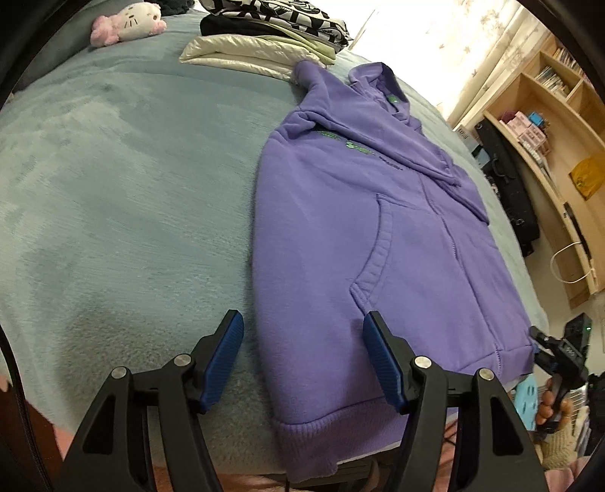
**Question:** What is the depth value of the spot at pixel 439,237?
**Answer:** 244 millimetres

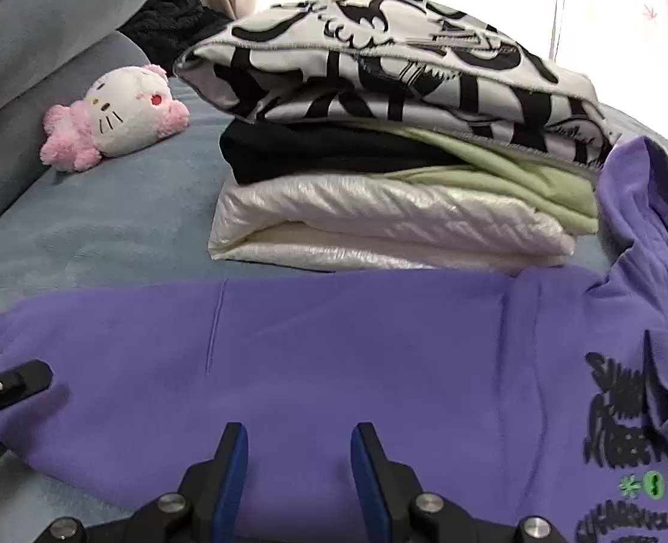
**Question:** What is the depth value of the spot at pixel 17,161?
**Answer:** 388 millimetres

